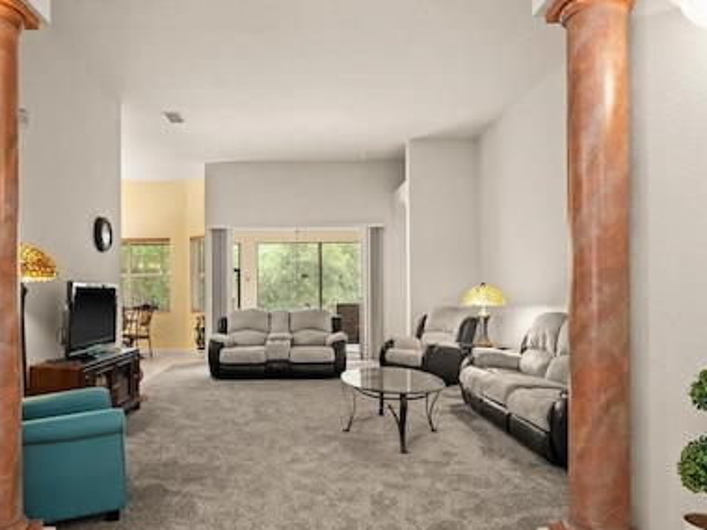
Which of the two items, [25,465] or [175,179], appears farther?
[175,179]

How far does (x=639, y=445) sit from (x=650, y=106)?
4.22 feet

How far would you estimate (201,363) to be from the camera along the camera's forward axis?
325 inches

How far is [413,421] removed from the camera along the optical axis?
463cm

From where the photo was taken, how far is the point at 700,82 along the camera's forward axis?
1.92 metres

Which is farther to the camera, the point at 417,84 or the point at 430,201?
the point at 430,201

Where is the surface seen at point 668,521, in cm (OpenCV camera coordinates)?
(114, 95, 195)

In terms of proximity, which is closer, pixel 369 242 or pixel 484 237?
pixel 484 237

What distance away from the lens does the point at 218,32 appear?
14.1 ft

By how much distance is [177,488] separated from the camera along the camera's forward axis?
2.93 meters

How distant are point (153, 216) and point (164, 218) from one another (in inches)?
8.8

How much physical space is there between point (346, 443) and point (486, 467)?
1.05m

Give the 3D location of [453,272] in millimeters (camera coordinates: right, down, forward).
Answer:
(1436, 144, 7907)

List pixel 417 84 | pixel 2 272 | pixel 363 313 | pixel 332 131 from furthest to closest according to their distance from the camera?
pixel 363 313 > pixel 332 131 > pixel 417 84 > pixel 2 272

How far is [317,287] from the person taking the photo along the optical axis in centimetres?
1105

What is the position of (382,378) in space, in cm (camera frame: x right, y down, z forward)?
(23, 100, 444)

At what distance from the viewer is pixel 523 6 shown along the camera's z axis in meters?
4.18

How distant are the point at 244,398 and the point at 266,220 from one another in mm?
3828

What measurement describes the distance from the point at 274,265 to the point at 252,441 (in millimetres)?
7193

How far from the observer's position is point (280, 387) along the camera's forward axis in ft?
20.4

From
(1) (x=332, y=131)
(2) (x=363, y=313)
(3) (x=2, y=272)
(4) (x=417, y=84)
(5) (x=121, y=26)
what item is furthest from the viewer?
(2) (x=363, y=313)

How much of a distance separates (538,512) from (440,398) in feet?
9.29

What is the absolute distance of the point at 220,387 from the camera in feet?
20.3
